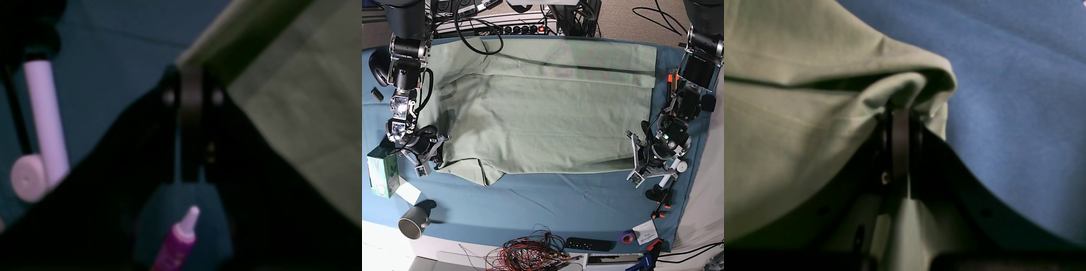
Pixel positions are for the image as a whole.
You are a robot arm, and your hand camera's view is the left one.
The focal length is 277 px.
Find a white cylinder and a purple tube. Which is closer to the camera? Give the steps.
White cylinder: at (44, 120), depth ≈ 18.2 cm
Purple tube: at (176, 246), depth ≈ 15.0 cm
Compare the depths: 15.0 < 18.2
Answer: purple tube
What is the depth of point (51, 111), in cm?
18.4
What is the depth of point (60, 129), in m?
0.19
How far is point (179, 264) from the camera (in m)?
0.15
